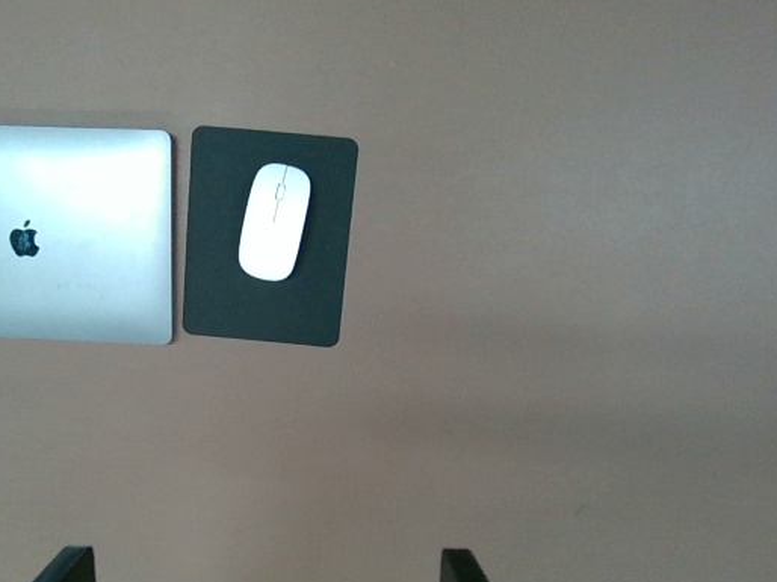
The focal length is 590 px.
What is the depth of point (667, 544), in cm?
64.9
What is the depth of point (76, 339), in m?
0.615
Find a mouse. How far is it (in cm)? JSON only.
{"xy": [277, 206], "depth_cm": 56.5}
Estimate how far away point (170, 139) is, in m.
0.568
